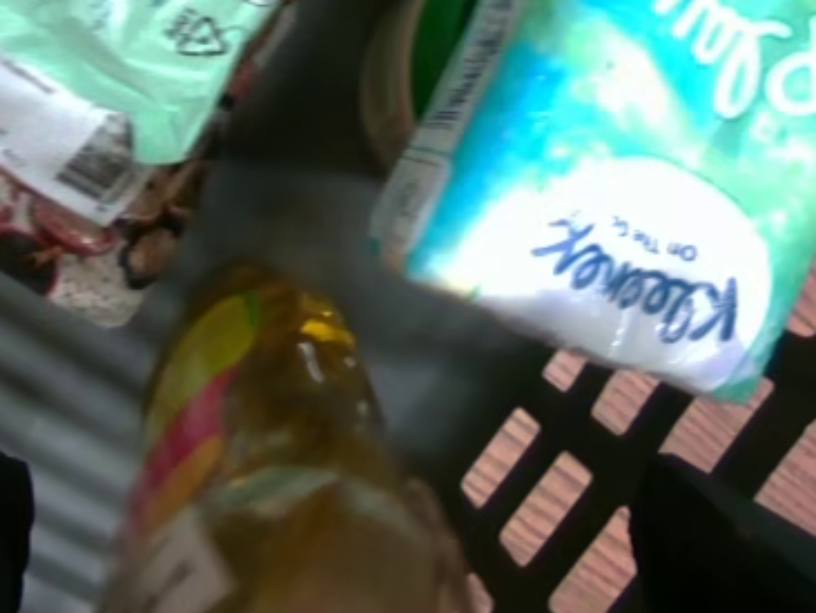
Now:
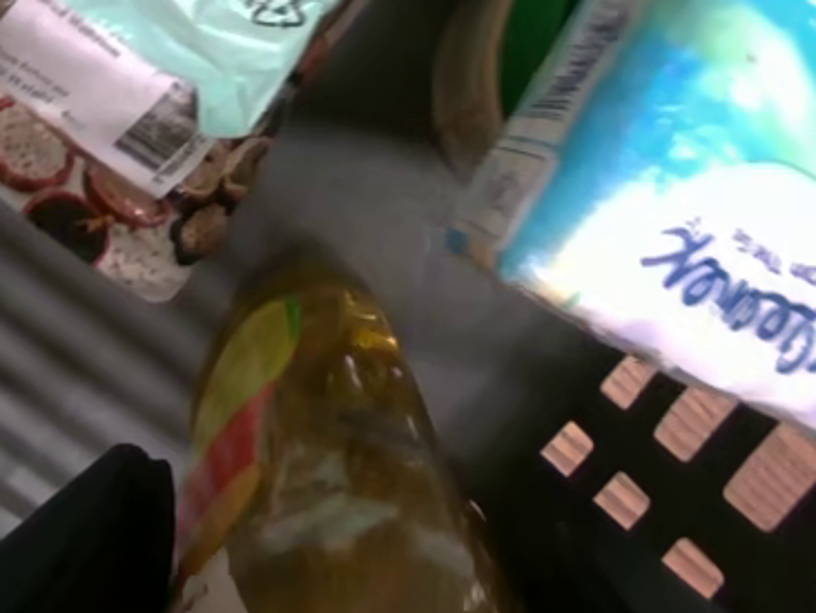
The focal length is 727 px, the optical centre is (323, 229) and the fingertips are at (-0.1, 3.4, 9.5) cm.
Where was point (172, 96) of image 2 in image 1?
[108, 128]
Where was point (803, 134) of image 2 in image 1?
[664, 128]
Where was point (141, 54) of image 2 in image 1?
[74, 91]
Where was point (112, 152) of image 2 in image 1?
[55, 185]
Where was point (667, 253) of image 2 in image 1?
[555, 242]
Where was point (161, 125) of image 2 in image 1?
[100, 156]
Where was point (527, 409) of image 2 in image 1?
[476, 397]
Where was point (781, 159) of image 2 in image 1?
[647, 151]
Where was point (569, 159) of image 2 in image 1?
[461, 164]
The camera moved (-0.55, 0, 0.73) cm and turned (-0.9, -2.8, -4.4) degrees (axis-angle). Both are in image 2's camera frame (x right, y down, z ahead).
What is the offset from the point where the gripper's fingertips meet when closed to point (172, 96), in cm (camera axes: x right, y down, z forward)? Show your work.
Match in image 1: (108, 128)
Lens distortion: small
Corrected for the turn = (108, 128) rotated by (0.9, 2.8, 4.4) degrees = (154, 103)
Shift in x = 154 - 172 = -18 px
Pixels from centre = 154 - 323 = -169 px
Depth = (focal length * move right - pixels from centre * move ahead) / shift = (727 * (-0.55) - (-169) * 0.73) / (-18) = (-399.85 - (-123.37)) / (-18) = -276.48 / (-18) = 15.4 cm
Right of the camera = (x - centre x) * depth / focal length = (172 - 323) * 15.4 / 727 = -3.2 cm
Down from the camera = (y - centre y) * depth / focal length = (96 - 229) * 15.4 / 727 = -2.8 cm
Offset = (right, down, depth) - fingertips = (-3.2, -2.8, 15.4) - (-0.1, 3.4, 9.5) = (-3.1, -6.2, 5.9) cm
If I closed now, would that point be between the fingertips? no
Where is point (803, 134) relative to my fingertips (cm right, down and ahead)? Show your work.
Match in image 1: (664, 128)
Lens distortion: small
Corrected for the turn = (664, 128) rotated by (0.9, 2.8, 4.4) degrees = (717, 142)
Shift in x = 717 - 803 = -86 px
Pixels from centre = 717 - 323 = 394 px
Depth = (focal length * move right - pixels from centre * move ahead) / shift = (727 * (-0.55) - 394 * 0.73) / (-86) = (-399.85 - 287.62) / (-86) = -687.47 / (-86) = 8.0 cm
Right of the camera = (x - centre x) * depth / focal length = (803 - 323) * 8.0 / 727 = 5.3 cm
Down from the camera = (y - centre y) * depth / focal length = (134 - 229) * 8.0 / 727 = -1.0 cm
Offset = (right, down, depth) - fingertips = (5.3, -1.0, 8.0) - (-0.1, 3.4, 9.5) = (5.4, -4.4, -1.5) cm
If I closed now, would that point be between the fingertips? no
